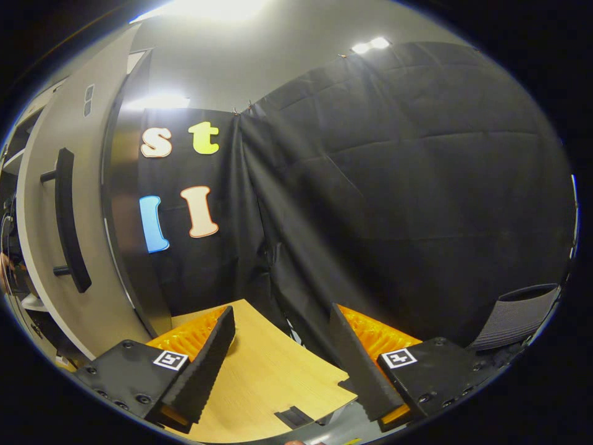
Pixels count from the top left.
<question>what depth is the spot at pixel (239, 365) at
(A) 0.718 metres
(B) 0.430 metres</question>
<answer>B</answer>
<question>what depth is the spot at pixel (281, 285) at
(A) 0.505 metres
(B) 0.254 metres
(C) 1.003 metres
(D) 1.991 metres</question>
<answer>C</answer>
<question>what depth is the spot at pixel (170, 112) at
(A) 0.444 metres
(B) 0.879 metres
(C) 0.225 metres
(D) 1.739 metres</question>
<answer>B</answer>
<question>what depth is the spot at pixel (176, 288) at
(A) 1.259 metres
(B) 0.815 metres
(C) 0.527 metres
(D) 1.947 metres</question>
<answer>B</answer>
